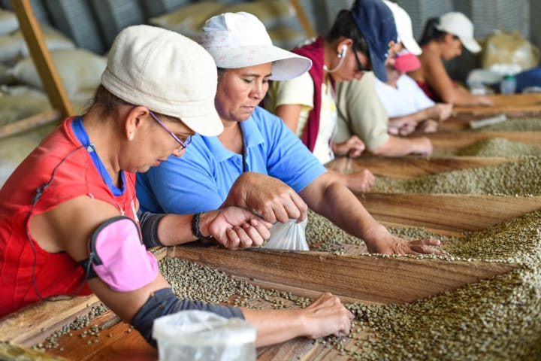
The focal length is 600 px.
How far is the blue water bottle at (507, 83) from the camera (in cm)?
544.9
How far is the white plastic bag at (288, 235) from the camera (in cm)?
202.0
